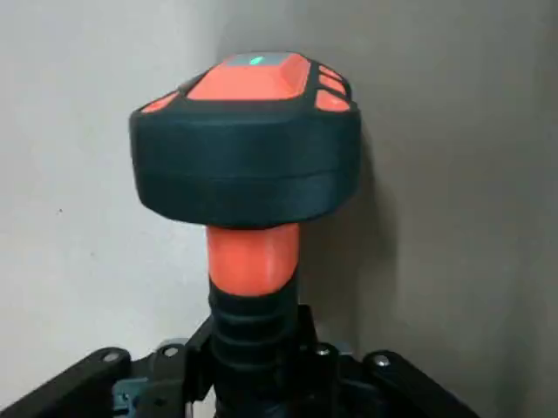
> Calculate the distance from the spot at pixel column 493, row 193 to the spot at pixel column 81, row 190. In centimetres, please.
It's about 24.3cm.
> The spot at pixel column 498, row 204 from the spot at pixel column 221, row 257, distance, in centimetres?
Somewhere around 16.2cm.
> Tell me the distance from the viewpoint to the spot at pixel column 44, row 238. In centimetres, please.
Estimated at 22.5cm.
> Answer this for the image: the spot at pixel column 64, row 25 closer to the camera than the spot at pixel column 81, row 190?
yes
